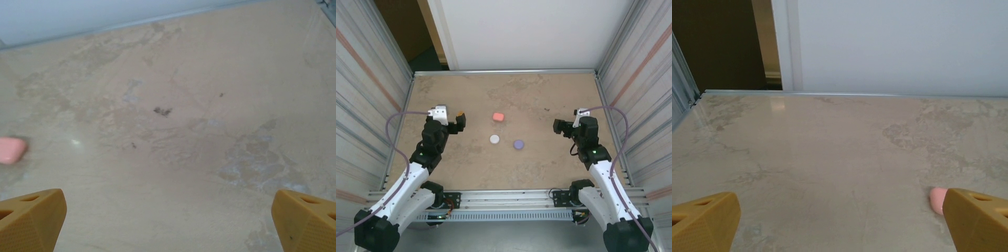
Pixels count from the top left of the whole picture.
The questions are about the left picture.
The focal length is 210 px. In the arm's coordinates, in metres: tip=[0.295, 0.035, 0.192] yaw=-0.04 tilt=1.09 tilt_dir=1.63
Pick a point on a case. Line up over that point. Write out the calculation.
Case: pixel (10, 150)
Where the gripper would land: (201, 244)
Error right in the image ≈ -0.298 m
Error up in the image ≈ 0.139 m
Image right, in the arm's axes = (cos(yaw), sin(yaw)) = (cos(-0.04), sin(-0.04)) = (0.999, -0.040)
Image up, in the arm's axes = (-sin(yaw), cos(yaw)) = (0.040, 0.999)
Move = error right × image right + error up × image up = -0.298 × (0.999, -0.040) + 0.139 × (0.040, 0.999) = (-0.292, 0.151) m
Goal = tip + move = (0.295, 0.035) + (-0.292, 0.151) = (0.003, 0.186) m
Length of the move = √((-0.292)² + 0.151²) = 0.329 m
Lined up before moving (within 0.02 m)? 0.329 ≥ 0.02, so no
